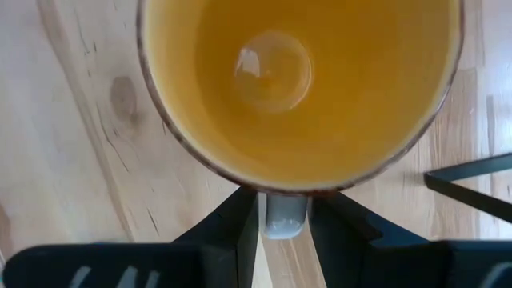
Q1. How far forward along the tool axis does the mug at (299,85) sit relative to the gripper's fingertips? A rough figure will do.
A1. 5 centimetres.

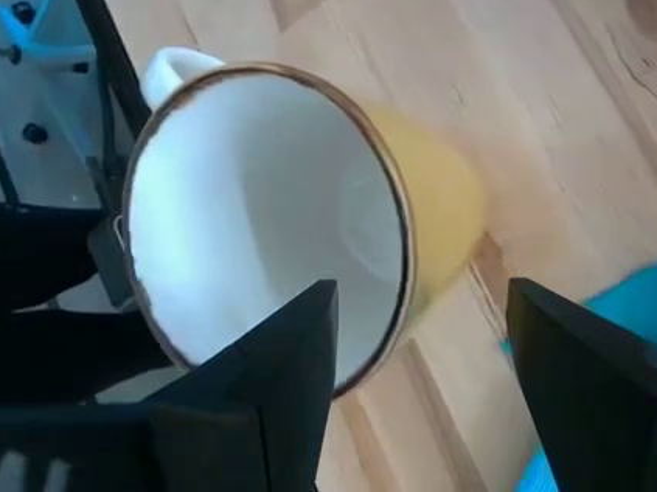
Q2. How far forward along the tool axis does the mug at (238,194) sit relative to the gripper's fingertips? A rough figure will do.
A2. 7 centimetres.

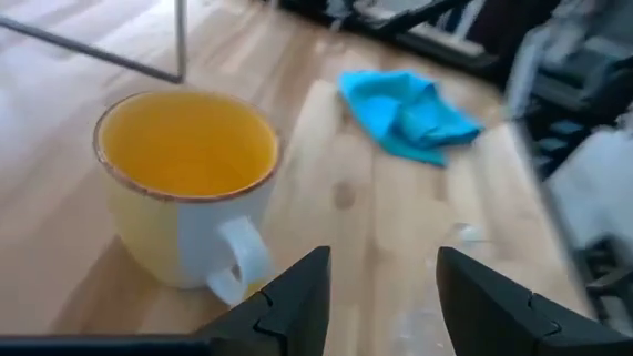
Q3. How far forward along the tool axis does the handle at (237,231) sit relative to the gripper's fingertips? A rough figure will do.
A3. 6 centimetres.

